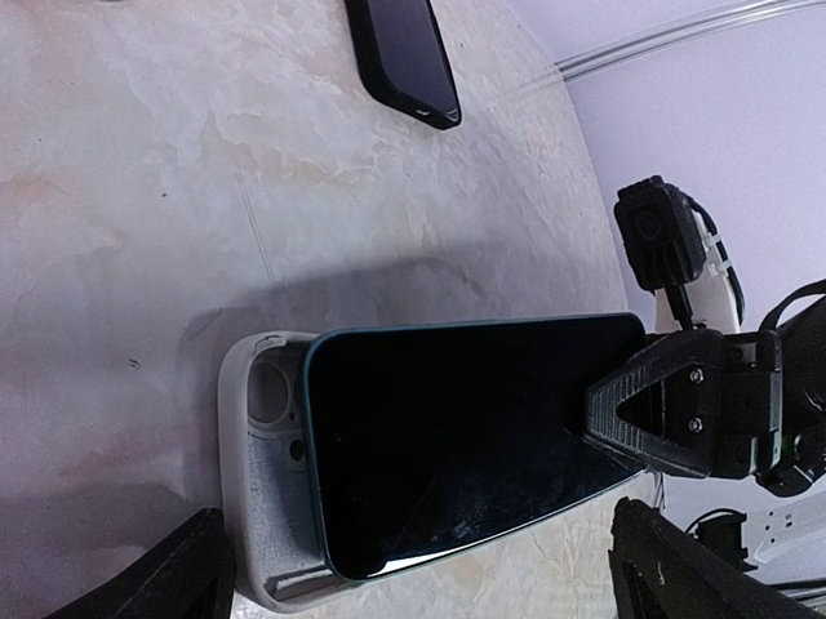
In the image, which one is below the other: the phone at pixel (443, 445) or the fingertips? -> the fingertips
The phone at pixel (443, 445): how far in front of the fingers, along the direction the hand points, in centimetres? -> 3
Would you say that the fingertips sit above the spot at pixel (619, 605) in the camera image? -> yes
